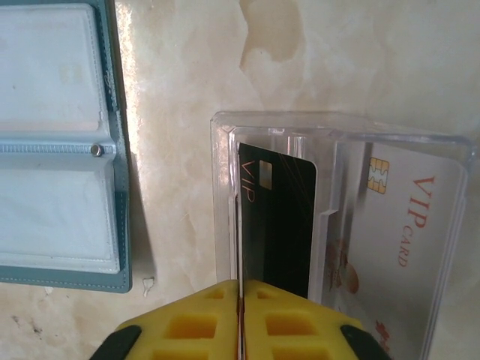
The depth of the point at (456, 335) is 16.1 cm.
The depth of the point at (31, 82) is 14.4 cm.
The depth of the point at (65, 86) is 14.3 cm.
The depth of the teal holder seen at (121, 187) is 15.8 cm.
